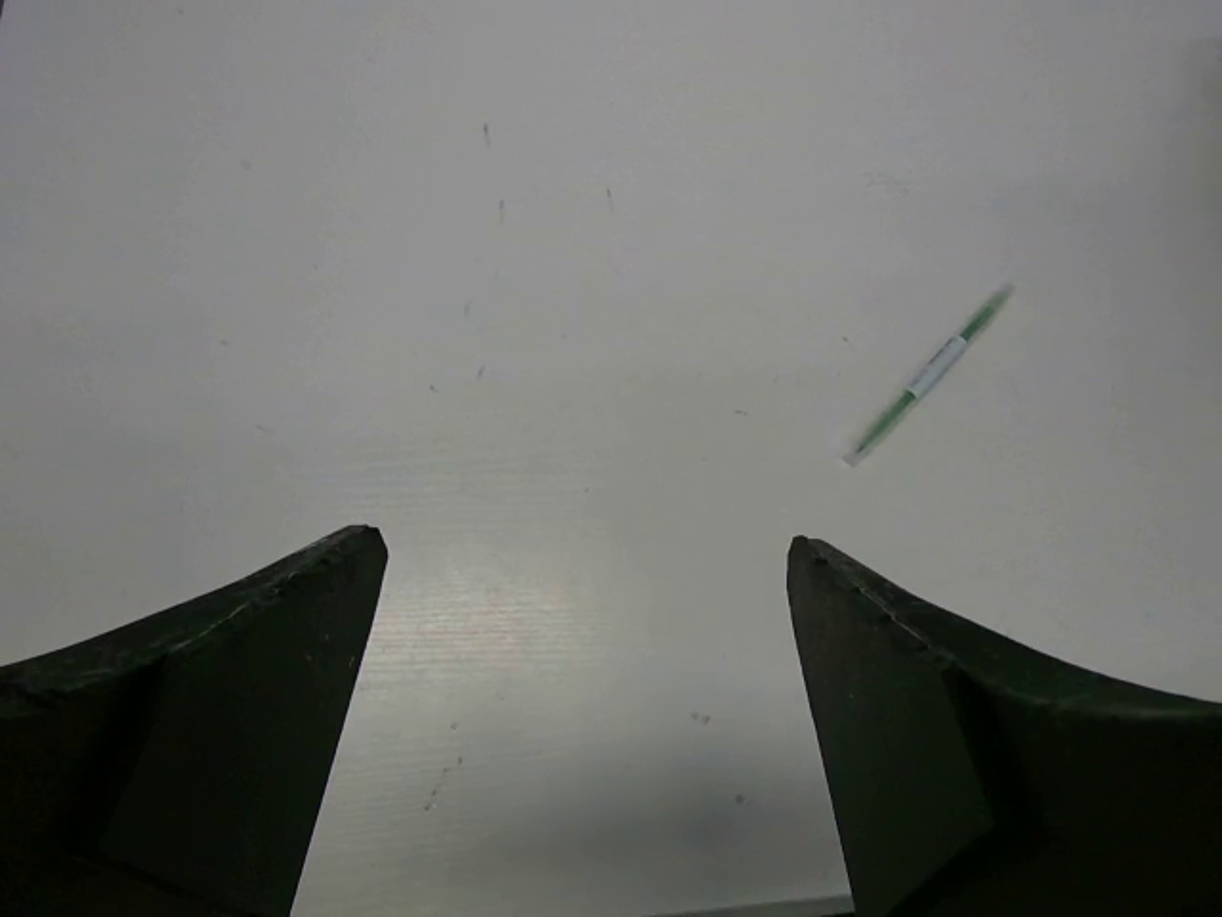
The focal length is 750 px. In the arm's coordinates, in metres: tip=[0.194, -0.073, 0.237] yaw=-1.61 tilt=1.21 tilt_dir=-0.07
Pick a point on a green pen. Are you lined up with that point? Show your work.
Green pen: pixel (986, 314)
Spot straight below the gripper: (564, 649)
Error right in the picture ≈ 0.240 m
Error up in the picture ≈ 0.191 m
Picture right, in the arm's axes = (cos(yaw), sin(yaw)) = (cos(-1.61), sin(-1.61)) = (-0.039, -0.999)
Picture up, in the arm's axes = (-sin(yaw), cos(yaw)) = (0.999, -0.039)
Move = error right × picture right + error up × picture up = 0.240 × (-0.039, -0.999) + 0.191 × (0.999, -0.039) = (0.181, -0.247) m
Target = tip + move = (0.194, -0.073) + (0.181, -0.247) = (0.375, -0.320) m
Length of the move = √(0.181² + (-0.247)²) = 0.306 m
Lined up (within 0.02 m)? 0.306 ≥ 0.02, so no
